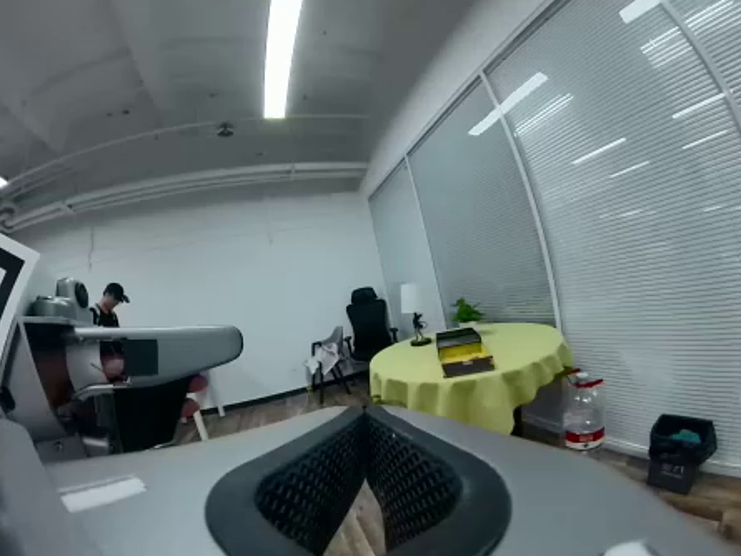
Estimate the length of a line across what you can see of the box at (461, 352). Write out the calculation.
Actual size ≈ 21.6 cm
Edges: (438, 356), (486, 348)
Size in the image = √((486 − 438)² + (356 − 348)²) = 49 px
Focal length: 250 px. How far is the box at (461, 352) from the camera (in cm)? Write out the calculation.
Depth = focal length × actual size ÷ size in the image = 250 × 21.6 ÷ 49 = 110.2 cm
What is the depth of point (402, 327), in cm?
301.0
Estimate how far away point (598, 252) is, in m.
0.966
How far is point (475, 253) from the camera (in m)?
1.765
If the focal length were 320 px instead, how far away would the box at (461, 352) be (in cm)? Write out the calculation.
Depth = focal length × actual size ÷ size in the image = 320 × 21.6 ÷ 49 = 141.1 cm
